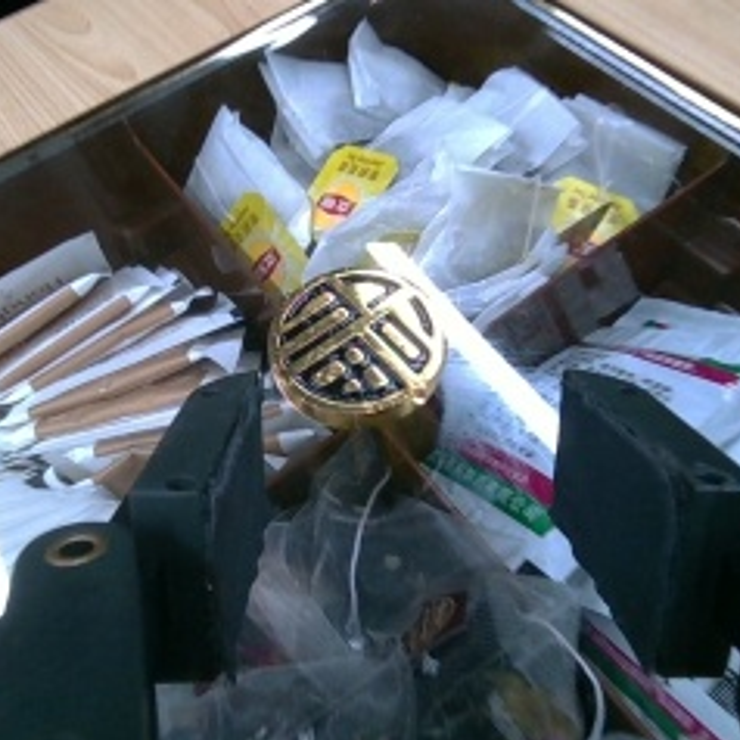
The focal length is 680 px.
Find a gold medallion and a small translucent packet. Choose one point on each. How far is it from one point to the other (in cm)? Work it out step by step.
Gold medallion: at (356, 340), depth ≈ 13.2 cm
Small translucent packet: at (393, 82), depth ≈ 22.4 cm
Offset across the image ≈ 9.1 cm
Depth offset = 22.4 − 13.2 = 9.2 cm
Distance = √(offset across the image² + depth offset²) = √(9.1² + 9.2²) = 12.9 cm
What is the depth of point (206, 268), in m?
0.196
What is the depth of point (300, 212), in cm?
19.5
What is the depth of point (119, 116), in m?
0.201
